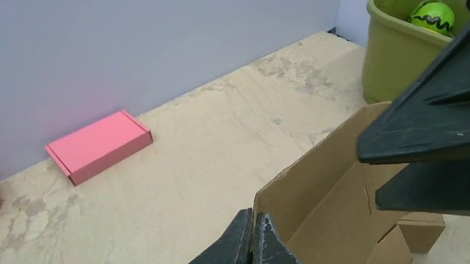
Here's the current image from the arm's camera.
Q1. If the robot picked up the box at [354, 246] and carried it over to the pink block at [87, 151], would it move up or down in the image?
A: down B: up
A1. B

Q2. With respect to the camera, is the bin at [401, 47] moved farther or closer when it's brought to the box at [354, 246]?
A: farther B: closer
A2. B

Q3. Should the box at [354, 246] be slid right or left to be centred horizontally, assuming the camera doesn't move?
A: left B: right
A3. A

Q4. Which way does the pink block at [87, 151] need to move, left or right, to be horizontally centred in the photo?
A: left B: right
A4. B

Q5. Does moving the box at [354, 246] to where the pink block at [87, 151] is mean moving it farther from the camera or closer to the camera?
A: closer B: farther
A5. B

